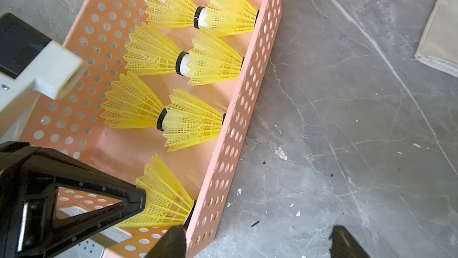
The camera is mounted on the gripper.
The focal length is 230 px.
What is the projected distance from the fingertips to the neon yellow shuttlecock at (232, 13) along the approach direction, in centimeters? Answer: 22.8
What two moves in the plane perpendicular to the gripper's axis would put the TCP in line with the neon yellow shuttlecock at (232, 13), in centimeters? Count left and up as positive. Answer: 2.6, 6.0
